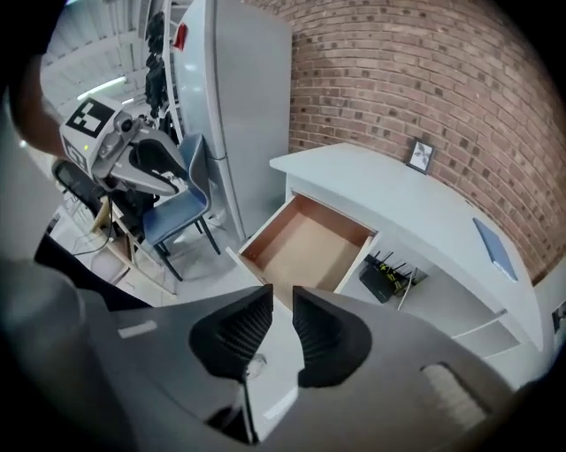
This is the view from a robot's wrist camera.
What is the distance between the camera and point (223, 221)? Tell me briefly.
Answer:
Along the camera's viewing axis, point (223, 221) is 40.6 in out.
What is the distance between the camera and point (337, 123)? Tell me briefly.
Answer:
Along the camera's viewing axis, point (337, 123) is 24.7 in out.
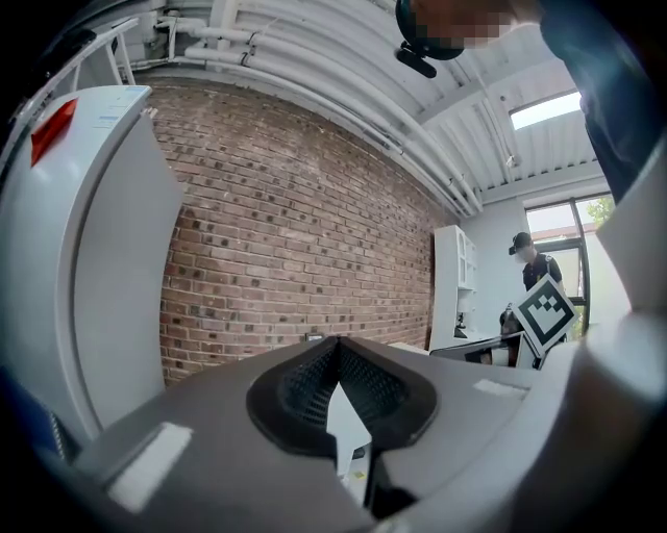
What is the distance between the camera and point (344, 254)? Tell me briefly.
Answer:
Along the camera's viewing axis, point (344, 254) is 39.6 in out.
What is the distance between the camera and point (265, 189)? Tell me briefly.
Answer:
Along the camera's viewing axis, point (265, 189) is 30.4 in out.
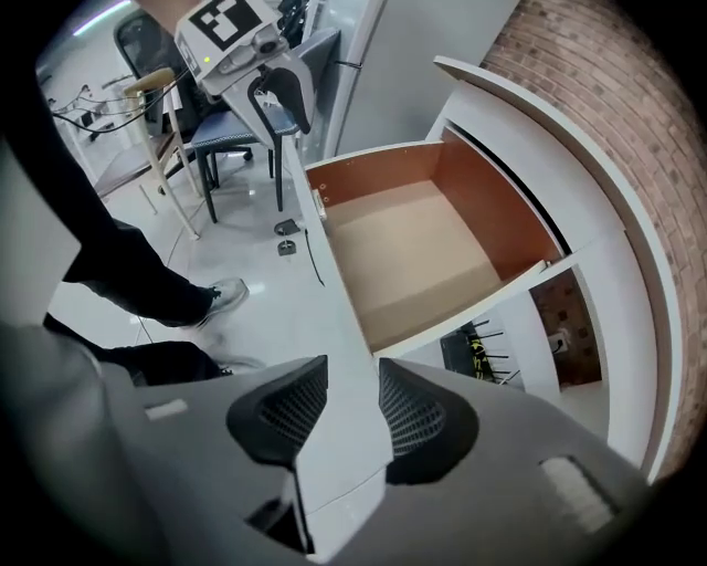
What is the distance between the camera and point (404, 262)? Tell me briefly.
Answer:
Along the camera's viewing axis, point (404, 262) is 11.0 in out.
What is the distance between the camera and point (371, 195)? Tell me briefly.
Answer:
Along the camera's viewing axis, point (371, 195) is 12.9 in out.
